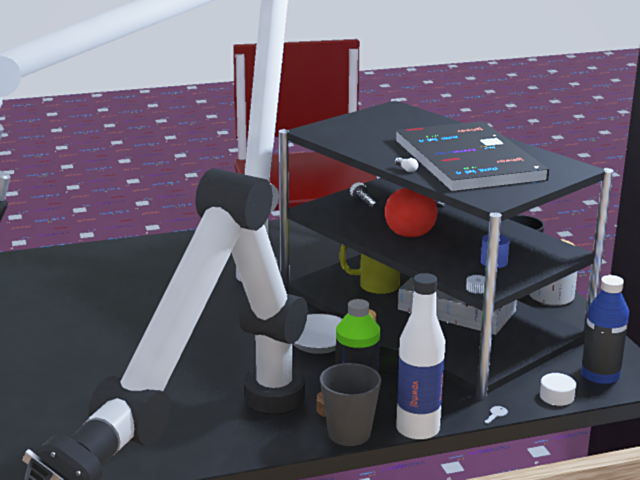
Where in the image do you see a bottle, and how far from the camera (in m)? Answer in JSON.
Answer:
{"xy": [605, 333], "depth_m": 1.642}

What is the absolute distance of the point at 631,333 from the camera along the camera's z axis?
2478 mm

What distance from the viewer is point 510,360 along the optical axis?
1.709 metres

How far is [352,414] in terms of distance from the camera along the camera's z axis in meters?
1.497

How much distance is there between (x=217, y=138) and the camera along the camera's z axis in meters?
5.359

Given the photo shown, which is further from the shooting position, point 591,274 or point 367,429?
point 591,274

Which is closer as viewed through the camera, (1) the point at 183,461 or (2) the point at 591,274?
(1) the point at 183,461

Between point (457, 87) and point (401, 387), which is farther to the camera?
point (457, 87)

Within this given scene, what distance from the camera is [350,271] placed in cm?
191.5

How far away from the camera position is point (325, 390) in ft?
4.915

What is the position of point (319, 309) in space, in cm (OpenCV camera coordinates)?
(-0.1, 11.6, 188.1)

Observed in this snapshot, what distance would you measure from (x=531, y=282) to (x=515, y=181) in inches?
5.91

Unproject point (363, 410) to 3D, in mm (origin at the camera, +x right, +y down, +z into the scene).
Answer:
(58, 227, 1499)

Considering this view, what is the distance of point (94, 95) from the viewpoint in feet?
19.544

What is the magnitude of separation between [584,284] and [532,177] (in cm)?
246.4

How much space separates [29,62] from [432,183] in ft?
1.927

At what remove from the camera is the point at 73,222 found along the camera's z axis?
4456mm

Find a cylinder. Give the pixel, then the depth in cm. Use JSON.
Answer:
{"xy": [557, 389], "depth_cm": 161.3}

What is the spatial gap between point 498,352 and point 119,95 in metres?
4.533
